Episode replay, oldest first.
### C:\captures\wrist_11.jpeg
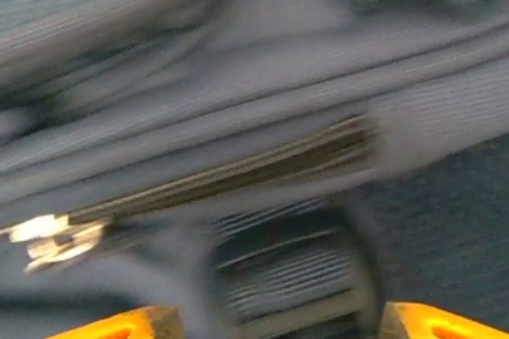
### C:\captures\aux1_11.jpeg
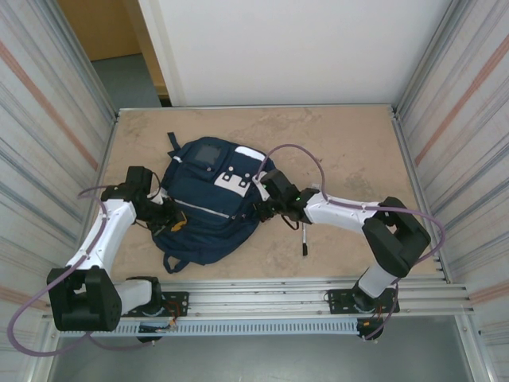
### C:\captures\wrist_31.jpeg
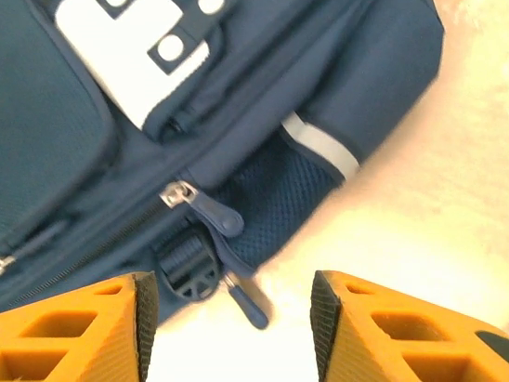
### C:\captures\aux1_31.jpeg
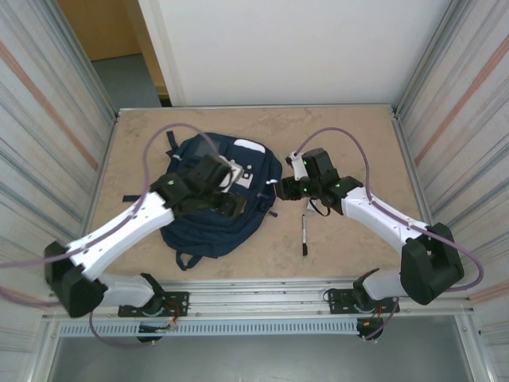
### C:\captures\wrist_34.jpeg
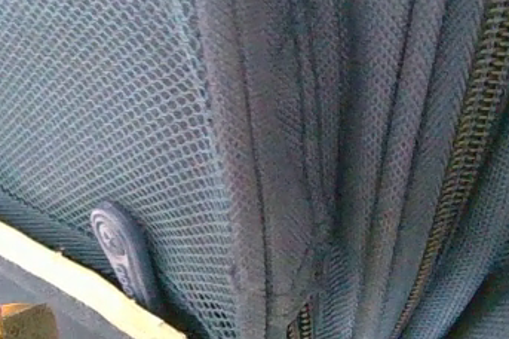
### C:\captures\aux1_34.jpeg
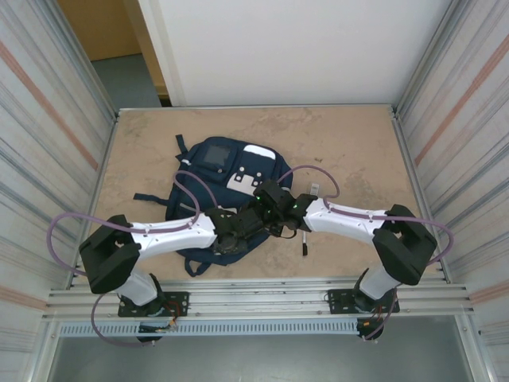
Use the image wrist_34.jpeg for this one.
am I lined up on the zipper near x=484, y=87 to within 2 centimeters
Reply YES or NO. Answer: NO
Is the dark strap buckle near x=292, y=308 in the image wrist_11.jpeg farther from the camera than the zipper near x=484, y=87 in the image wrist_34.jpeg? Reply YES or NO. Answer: YES
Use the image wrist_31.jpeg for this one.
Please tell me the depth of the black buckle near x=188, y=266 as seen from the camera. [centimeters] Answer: 19.3
